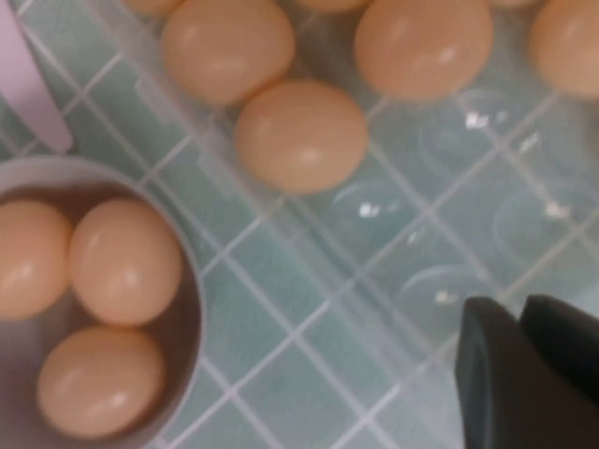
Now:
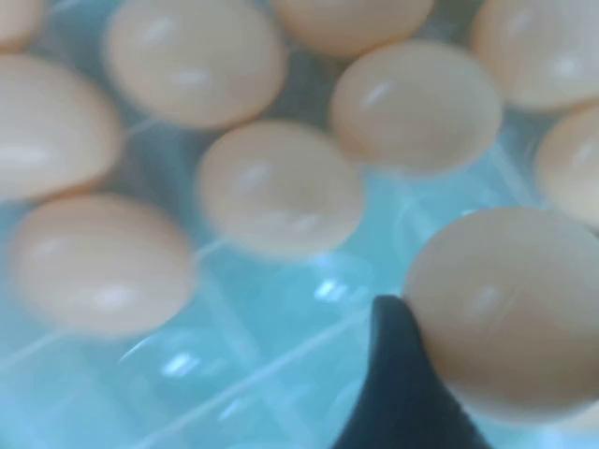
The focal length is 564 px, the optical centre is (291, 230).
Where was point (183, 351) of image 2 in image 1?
[370, 196]
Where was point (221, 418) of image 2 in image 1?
[411, 241]
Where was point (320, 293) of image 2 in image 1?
[470, 122]
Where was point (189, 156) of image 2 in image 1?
[340, 45]
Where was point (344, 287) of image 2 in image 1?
[489, 117]
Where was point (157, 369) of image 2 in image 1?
[355, 213]
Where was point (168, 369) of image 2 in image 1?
[363, 212]
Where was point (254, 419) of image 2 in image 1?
[437, 237]
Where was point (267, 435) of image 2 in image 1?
[450, 247]
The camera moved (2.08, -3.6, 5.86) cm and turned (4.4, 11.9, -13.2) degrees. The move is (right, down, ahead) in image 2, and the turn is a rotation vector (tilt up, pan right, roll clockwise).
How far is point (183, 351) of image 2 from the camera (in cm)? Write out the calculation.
Match in image 1: (370, 196)
Lens distortion: small
Corrected for the turn = (370, 196) rotated by (-4.4, -11.9, 13.2) degrees = (254, 245)
Shift in y = 245 - 351 = -106 px
Pixels from centre = 245 - 230 = 15 px
Depth = (focal length · move down - pixels from centre · move ahead) / shift = (564 · (-3.6) - 15 · 5.86) / (-106) = (-2030.4 - 87.9) / (-106) = -2118.3 / (-106) = 20.0 cm
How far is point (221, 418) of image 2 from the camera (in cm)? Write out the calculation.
Match in image 1: (411, 241)
Lens distortion: small
Corrected for the turn = (411, 241) rotated by (-4.4, -11.9, 13.2) degrees = (283, 297)
Shift in y = 297 - 418 = -121 px
Pixels from centre = 297 - 230 = 67 px
Depth = (focal length · move down - pixels from centre · move ahead) / shift = (564 · (-3.6) - 67 · 5.86) / (-121) = (-2030.4 - 392.62) / (-121) = -2423.02 / (-121) = 20.0 cm
